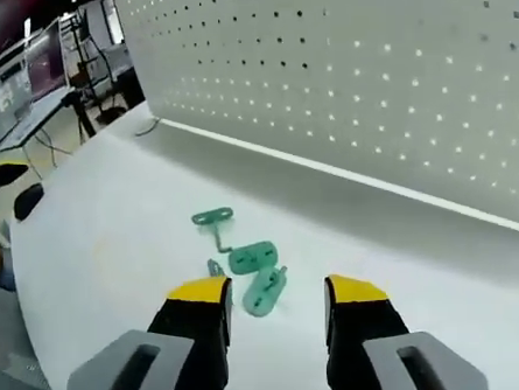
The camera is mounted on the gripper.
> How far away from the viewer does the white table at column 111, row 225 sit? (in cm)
approx. 26.1 centimeters
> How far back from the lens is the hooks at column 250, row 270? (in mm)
approx. 203 millimeters
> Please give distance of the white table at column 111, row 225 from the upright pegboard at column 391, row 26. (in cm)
approx. 37.2 centimeters
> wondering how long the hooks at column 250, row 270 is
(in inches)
approx. 1.8 inches
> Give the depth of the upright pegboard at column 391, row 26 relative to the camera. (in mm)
approx. 154 millimeters
